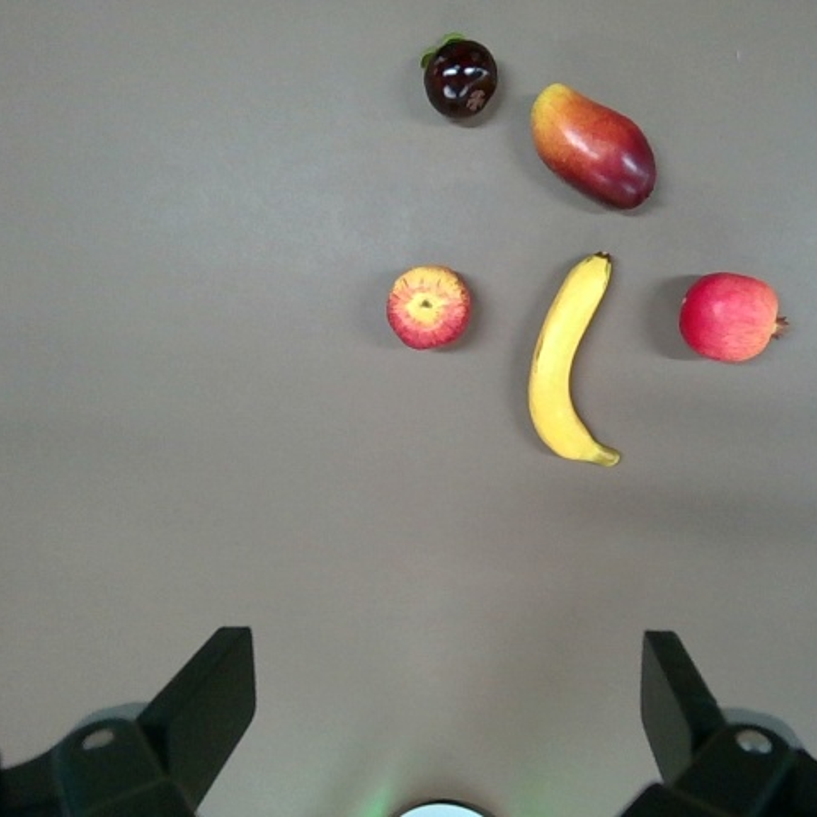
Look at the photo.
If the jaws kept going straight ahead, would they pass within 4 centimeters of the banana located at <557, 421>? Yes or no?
No.
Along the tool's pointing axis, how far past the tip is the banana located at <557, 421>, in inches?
17 inches ahead.
